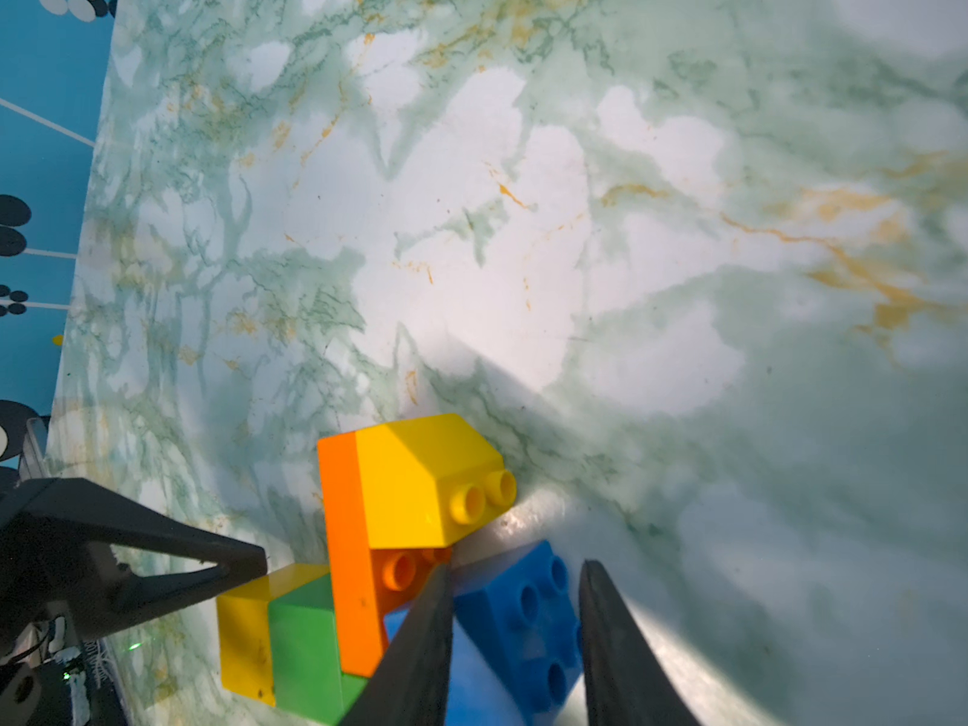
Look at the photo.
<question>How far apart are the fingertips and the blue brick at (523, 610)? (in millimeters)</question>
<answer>6 mm</answer>
